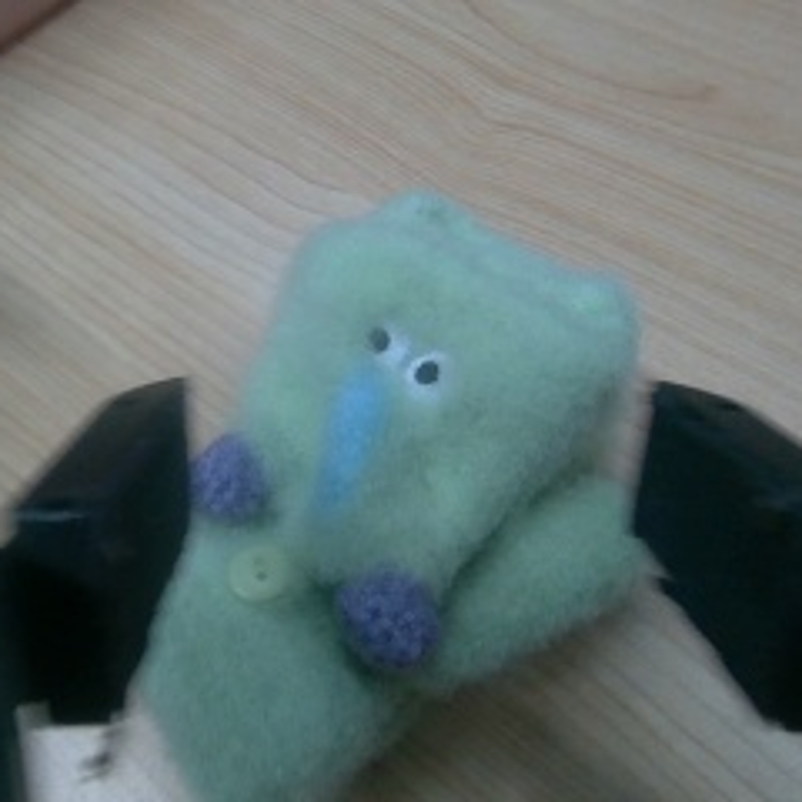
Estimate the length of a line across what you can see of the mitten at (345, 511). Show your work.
Real size: about 7.2 cm
Edge pixels: (209, 446), (580, 623)
Apparent size = sqrt((580 - 209)^2 + (623 - 446)^2) = 411 px
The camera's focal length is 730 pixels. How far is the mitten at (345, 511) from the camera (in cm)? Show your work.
Depth = focal length * real size / apparent size = 730 * 7.2 / 411 = 12.8 cm
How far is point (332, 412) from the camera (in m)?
0.128
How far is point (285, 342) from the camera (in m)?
0.139
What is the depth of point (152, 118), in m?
0.237
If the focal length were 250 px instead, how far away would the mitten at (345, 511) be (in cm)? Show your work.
Depth = focal length * real size / apparent size = 250 * 7.2 / 411 = 4.4 cm
